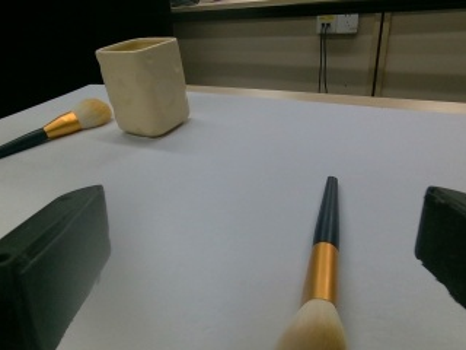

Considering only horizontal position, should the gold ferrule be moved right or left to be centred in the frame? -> Left
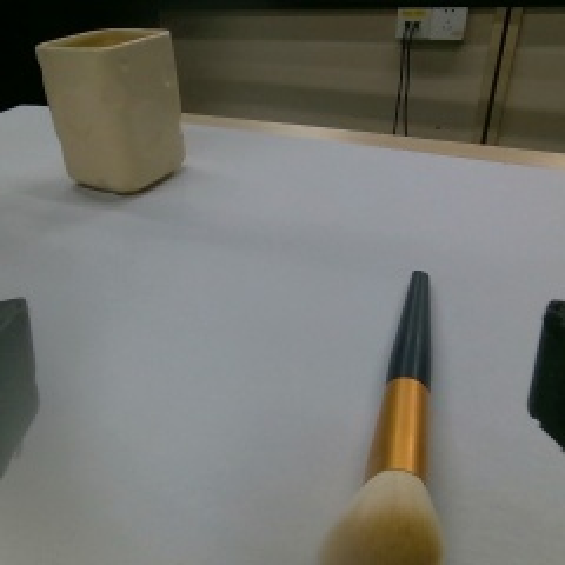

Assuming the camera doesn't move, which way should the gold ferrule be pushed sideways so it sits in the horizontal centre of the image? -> Left
